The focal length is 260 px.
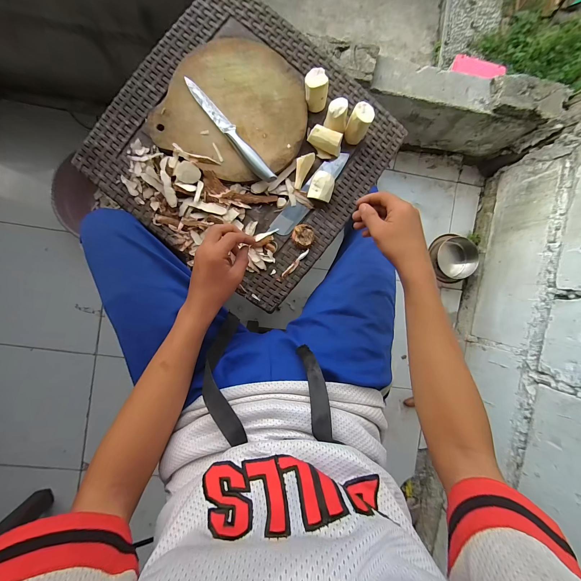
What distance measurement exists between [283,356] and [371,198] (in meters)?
0.26

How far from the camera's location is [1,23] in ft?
1.99

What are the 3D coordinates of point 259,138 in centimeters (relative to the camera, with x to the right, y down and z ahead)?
(-5.4, -26.7, 44.9)

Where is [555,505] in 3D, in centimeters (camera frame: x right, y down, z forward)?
(63.4, 51.6, 61.3)

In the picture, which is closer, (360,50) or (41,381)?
(360,50)

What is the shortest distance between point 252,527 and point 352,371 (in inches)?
8.74

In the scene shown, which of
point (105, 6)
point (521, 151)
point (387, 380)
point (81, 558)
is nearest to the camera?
point (81, 558)

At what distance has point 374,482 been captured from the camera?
268 millimetres

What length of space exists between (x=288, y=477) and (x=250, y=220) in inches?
15.17

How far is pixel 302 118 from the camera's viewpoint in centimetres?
45.1

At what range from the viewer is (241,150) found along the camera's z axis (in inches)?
17.01

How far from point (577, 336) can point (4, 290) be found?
168.2cm

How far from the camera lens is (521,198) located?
819 mm

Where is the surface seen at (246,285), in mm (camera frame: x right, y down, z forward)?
(-81, -9, 473)

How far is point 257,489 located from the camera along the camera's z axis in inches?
9.32

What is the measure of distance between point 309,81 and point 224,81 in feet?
0.47

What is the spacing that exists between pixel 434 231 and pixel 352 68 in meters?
0.59

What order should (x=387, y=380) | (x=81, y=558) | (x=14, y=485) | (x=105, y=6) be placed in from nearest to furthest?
(x=81, y=558), (x=387, y=380), (x=105, y=6), (x=14, y=485)

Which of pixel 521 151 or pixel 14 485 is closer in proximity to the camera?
pixel 521 151

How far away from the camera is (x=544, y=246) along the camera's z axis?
28.87 inches

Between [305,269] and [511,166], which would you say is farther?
[511,166]

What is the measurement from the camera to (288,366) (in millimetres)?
367

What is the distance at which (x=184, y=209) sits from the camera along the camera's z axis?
451 mm
